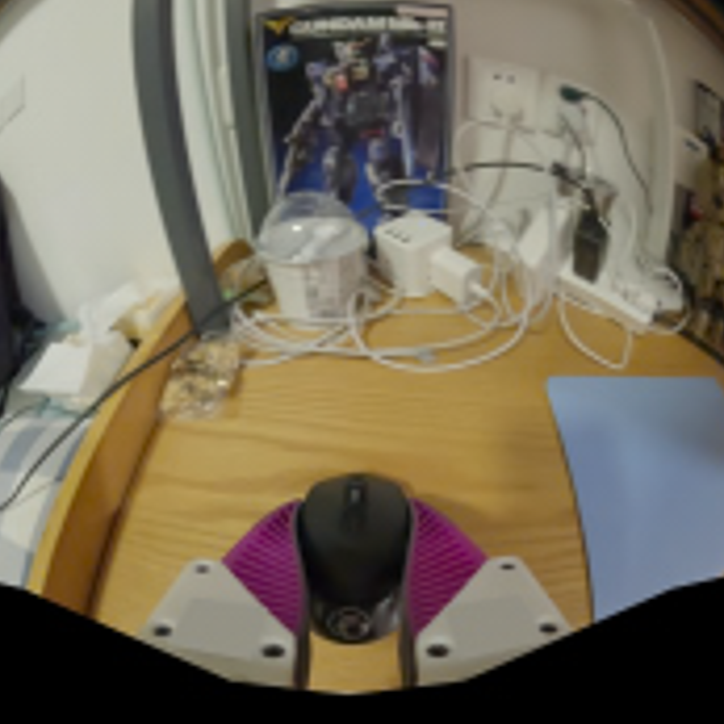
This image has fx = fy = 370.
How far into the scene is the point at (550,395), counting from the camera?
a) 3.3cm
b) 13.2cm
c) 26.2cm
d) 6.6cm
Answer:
c
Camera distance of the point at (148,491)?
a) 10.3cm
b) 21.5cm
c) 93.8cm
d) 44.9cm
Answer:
b
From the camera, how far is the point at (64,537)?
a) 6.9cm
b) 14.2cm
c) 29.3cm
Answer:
b
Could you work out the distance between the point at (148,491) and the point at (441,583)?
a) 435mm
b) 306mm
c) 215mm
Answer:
c
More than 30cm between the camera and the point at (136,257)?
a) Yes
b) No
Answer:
a
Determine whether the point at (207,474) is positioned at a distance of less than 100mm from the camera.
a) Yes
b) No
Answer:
b
